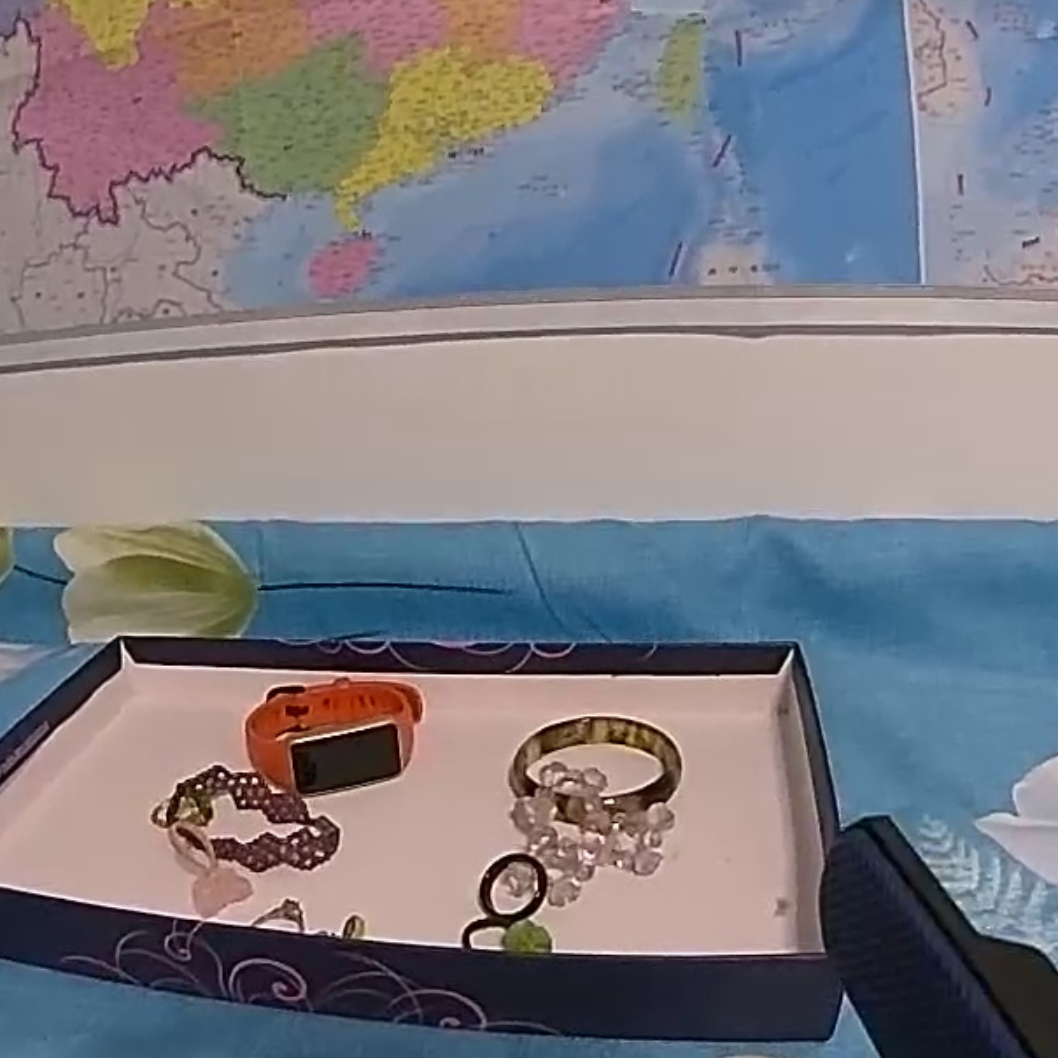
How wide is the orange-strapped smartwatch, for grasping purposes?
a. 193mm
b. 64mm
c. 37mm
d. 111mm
b
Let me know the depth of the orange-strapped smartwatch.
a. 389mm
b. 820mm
a
